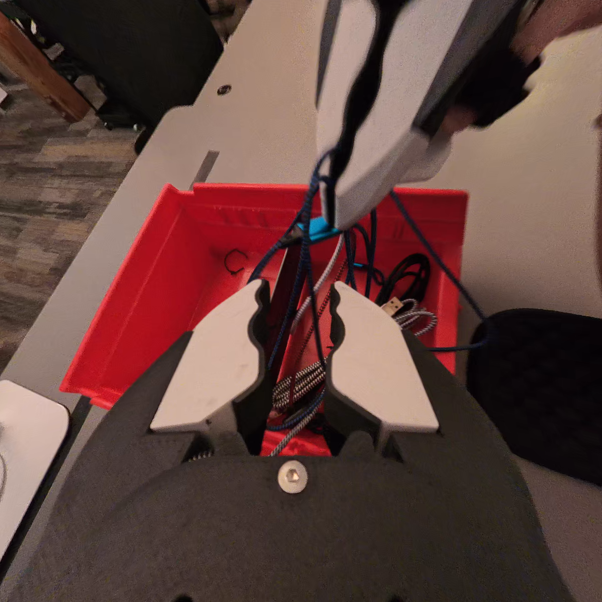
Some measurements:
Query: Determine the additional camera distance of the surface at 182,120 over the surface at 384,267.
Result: 0.210 meters
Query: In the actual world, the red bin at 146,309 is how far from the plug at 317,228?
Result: 0.209 meters
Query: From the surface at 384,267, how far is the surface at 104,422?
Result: 0.272 meters
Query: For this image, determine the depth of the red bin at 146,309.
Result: 0.257 meters
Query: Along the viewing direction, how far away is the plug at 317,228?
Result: 0.142 meters
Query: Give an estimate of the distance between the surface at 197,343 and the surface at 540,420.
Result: 0.258 meters
